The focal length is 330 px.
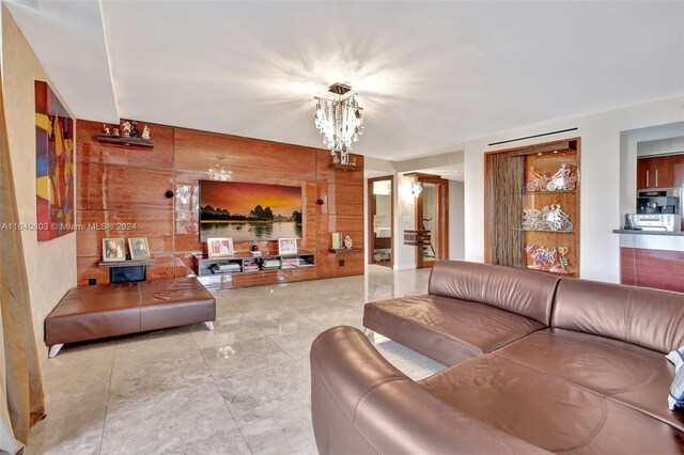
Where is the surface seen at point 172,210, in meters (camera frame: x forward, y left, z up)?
(5.14, 2.66, 0.26)

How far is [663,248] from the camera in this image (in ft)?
12.0

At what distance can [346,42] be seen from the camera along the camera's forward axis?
2570mm

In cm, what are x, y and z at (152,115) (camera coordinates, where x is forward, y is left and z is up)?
(455, 264, 155)

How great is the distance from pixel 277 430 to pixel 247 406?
346 millimetres

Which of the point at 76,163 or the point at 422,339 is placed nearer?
the point at 422,339

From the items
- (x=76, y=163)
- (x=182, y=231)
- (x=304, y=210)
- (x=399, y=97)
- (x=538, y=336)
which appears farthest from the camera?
(x=304, y=210)

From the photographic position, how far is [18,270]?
1.77 m

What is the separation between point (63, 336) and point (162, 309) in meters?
0.78

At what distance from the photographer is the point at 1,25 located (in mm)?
1907

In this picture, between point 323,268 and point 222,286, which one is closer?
point 222,286

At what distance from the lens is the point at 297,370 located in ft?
8.66

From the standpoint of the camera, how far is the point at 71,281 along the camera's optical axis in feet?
13.3

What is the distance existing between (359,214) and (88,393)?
18.2ft

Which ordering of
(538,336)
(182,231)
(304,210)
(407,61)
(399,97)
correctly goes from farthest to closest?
1. (304,210)
2. (182,231)
3. (399,97)
4. (407,61)
5. (538,336)

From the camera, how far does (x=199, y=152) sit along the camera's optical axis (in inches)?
210

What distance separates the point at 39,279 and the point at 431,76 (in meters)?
3.88

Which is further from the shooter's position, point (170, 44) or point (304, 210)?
point (304, 210)

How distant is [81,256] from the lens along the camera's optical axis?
4.44m

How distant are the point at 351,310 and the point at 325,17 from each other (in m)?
3.31

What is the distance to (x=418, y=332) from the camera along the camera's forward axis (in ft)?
8.50

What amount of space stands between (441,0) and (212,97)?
9.02 feet

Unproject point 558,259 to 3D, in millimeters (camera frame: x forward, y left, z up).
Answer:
(4703, -3105, -452)
